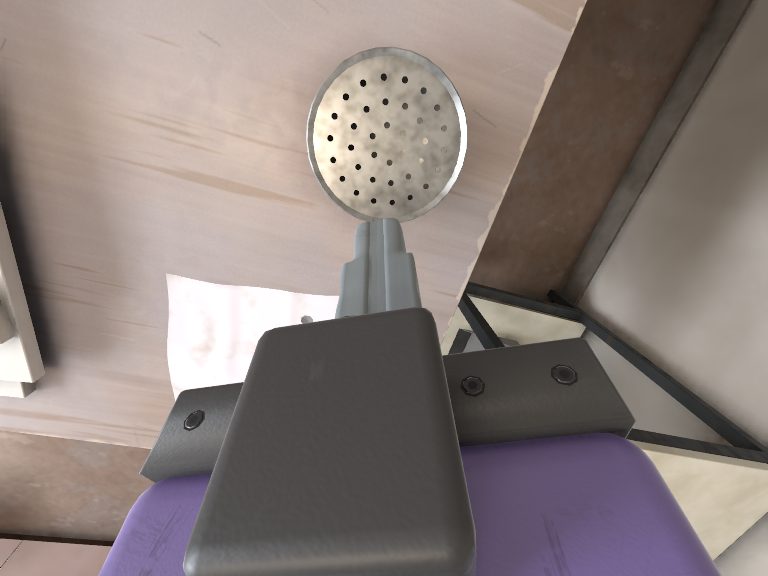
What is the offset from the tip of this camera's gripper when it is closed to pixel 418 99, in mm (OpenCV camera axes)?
(24, -106, 65)

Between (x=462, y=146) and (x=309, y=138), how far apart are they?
0.106 metres

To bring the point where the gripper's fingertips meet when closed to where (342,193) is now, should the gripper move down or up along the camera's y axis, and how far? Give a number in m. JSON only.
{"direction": "up", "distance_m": 0.049}

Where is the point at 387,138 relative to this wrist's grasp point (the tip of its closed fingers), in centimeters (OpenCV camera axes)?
(0.3, -8.3, 7.3)

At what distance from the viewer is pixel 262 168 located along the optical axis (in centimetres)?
35.7

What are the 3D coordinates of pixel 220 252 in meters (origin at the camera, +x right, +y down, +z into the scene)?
(-0.191, -0.042, 0.390)

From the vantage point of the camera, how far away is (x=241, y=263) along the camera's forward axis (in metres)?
0.397

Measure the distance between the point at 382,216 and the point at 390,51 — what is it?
4.08 inches

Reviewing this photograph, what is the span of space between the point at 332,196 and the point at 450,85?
10.7cm

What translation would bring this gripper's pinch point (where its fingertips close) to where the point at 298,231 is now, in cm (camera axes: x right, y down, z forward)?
(-9.9, -4.6, 23.1)

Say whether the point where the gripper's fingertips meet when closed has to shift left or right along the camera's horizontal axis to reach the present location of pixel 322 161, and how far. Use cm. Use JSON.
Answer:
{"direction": "left", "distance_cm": 4.2}

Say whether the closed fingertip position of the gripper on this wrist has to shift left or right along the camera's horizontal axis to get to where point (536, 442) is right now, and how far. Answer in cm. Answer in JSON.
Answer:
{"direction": "right", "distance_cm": 2.7}

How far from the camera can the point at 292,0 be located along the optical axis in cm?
30.2

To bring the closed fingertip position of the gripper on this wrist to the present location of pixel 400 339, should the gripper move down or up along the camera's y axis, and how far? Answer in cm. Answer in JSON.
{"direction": "down", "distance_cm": 2.8}

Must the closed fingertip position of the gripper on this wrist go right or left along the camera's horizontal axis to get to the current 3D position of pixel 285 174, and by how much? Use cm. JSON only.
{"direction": "left", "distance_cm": 10.6}

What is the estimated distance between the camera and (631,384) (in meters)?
0.968

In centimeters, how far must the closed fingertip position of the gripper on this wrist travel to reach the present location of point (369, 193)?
10.1

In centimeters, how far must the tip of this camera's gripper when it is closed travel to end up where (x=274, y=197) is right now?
25.8

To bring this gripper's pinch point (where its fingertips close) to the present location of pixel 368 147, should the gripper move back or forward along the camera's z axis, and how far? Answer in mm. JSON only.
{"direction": "forward", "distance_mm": 74}

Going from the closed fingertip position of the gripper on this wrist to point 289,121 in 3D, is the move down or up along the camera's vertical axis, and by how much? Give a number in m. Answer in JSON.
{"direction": "up", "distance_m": 0.151}
